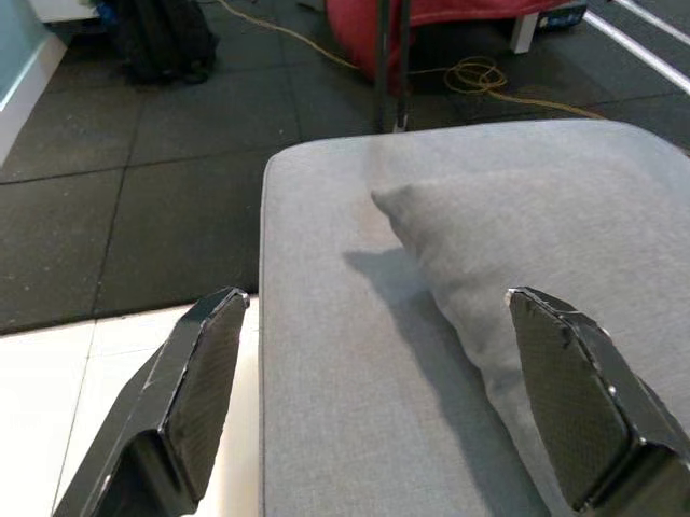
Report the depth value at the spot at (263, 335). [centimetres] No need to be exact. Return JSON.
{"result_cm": 40}
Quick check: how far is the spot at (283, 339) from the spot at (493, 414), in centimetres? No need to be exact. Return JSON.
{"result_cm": 18}
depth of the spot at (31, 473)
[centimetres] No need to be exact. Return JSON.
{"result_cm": 65}
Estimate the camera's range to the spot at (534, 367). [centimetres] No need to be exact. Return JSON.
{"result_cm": 10}
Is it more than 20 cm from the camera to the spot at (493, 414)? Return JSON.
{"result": true}
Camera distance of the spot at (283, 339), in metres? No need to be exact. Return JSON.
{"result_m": 0.39}
